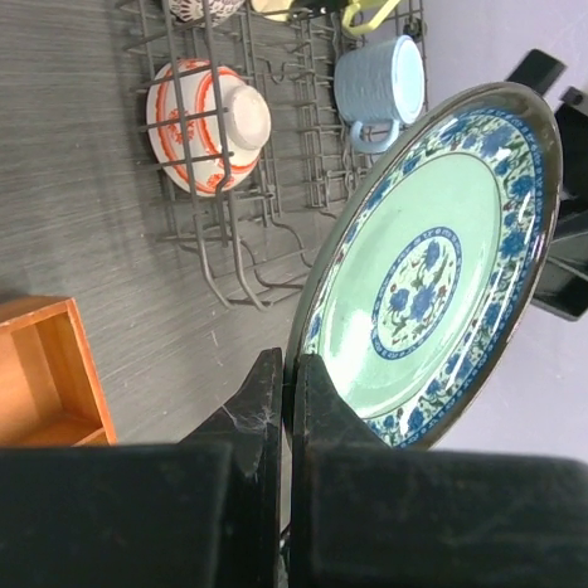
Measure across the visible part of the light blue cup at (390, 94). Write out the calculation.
Physical size ~ 11.3 cm
Edge pixels: (337, 108), (423, 86)
Size in pixels = sqrt((423 - 337)**2 + (108 - 86)**2) = 89 px
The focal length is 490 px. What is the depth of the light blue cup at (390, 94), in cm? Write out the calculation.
Depth = focal length * physical size / size in pixels = 490 * 11.3 / 89 = 62.2 cm
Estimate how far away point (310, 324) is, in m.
0.132
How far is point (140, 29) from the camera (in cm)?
38.7
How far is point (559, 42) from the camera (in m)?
0.609
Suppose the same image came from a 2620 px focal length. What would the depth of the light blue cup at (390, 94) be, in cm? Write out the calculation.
Depth = focal length * physical size / size in pixels = 2620 * 11.3 / 89 = 332.7 cm
